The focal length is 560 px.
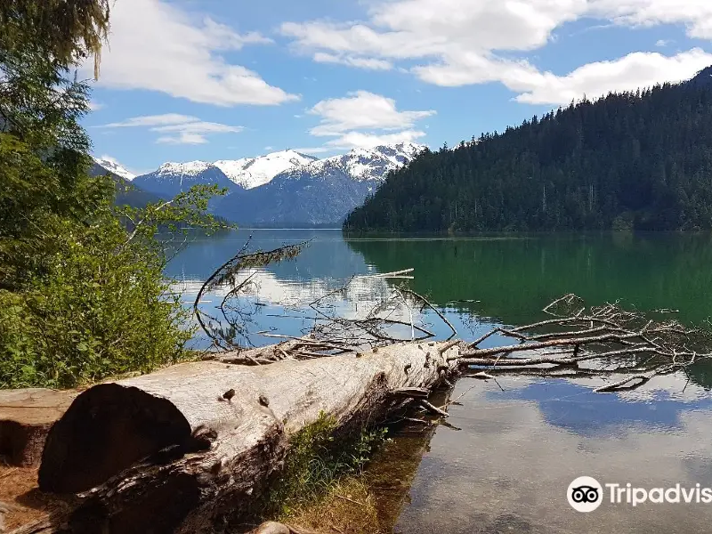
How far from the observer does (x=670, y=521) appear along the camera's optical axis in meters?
6.41

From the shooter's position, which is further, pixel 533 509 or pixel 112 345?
pixel 112 345

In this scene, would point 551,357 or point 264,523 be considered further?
point 551,357

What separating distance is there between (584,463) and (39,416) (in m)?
7.01

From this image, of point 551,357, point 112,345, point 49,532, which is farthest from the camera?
point 551,357

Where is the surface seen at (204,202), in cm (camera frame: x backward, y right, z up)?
(-1258, -341, 145)

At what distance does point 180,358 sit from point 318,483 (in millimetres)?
5497

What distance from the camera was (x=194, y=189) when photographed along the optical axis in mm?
12628

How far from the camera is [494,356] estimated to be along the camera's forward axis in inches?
550

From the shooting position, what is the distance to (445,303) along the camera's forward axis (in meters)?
26.0

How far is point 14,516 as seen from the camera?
4.27 metres

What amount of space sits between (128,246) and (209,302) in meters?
13.8

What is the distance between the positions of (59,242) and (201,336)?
8.81 m

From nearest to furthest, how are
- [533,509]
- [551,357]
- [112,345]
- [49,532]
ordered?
[49,532] → [533,509] → [112,345] → [551,357]

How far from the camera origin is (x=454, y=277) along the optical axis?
126 ft

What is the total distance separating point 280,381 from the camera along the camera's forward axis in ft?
20.9

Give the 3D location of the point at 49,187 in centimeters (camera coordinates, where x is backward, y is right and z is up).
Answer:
(-1025, -558, 145)

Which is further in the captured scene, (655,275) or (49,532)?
(655,275)

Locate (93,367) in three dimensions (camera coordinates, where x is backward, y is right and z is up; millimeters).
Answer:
(-7759, -3619, -1383)

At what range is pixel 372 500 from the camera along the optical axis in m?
6.79

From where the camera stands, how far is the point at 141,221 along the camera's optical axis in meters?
12.0

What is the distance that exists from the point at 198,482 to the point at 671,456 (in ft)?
23.5

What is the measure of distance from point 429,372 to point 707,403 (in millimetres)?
5482
